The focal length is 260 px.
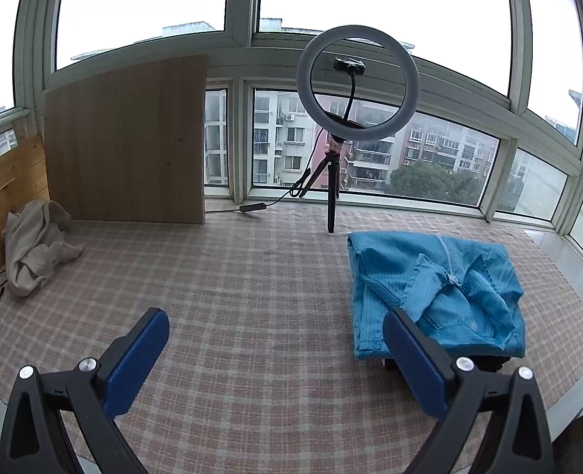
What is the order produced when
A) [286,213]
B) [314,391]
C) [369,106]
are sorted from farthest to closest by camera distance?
[286,213]
[369,106]
[314,391]

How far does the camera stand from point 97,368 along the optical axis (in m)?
0.06

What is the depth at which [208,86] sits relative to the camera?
47.8cm

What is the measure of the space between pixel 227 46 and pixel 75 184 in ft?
1.69

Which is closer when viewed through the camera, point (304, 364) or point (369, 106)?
point (304, 364)

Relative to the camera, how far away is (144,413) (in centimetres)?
22.9

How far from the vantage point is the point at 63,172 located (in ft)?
1.58

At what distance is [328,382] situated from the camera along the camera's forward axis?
1.010ft

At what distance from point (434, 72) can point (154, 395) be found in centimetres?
84.0

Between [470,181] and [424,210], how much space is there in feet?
0.69

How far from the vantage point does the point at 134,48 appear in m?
0.39

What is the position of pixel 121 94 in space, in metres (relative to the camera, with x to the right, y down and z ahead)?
(-0.370, -0.316, 0.413)

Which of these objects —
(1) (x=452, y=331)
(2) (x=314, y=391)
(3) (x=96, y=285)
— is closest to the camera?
(1) (x=452, y=331)

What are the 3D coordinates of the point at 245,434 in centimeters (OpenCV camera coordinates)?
(-4.9, 23.3, 23.6)

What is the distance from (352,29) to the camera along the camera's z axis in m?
0.31

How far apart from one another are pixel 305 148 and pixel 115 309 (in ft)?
1.82

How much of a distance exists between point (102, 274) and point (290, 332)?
0.38 meters

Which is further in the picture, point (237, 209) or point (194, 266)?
point (237, 209)

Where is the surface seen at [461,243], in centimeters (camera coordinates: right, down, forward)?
(29.6, 1.1, 38.0)

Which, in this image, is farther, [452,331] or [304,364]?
[304,364]

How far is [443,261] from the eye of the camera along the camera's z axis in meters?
0.34

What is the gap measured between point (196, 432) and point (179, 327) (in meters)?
0.17

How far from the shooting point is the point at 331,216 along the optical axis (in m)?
0.58
